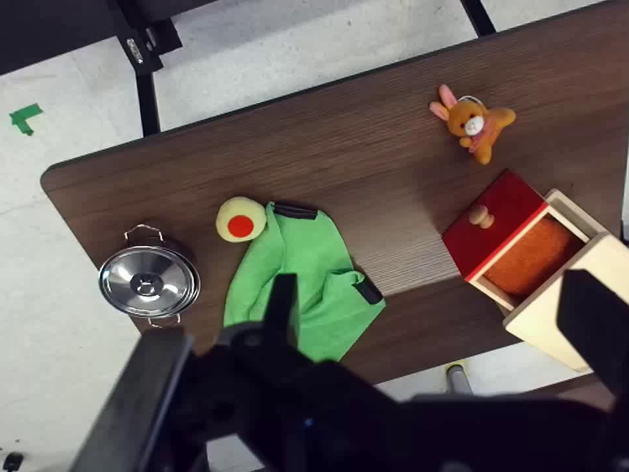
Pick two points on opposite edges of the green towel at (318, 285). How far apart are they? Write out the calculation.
Physical span ≈ 19.8 cm
Edge pixels: (243, 256), (382, 310)
Apparent span = √((382 - 243)² + (310 - 256)²) = 149 px
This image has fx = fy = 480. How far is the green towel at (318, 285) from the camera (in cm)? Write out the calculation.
Depth = focal length × physical span / apparent span = 480 × 19.8 / 149 = 63.8 cm
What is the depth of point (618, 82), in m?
0.525
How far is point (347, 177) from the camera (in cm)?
53.7
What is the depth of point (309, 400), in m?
0.086
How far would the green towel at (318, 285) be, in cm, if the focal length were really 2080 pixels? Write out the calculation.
Depth = focal length × physical span / apparent span = 2080 × 19.8 / 149 = 276.4 cm
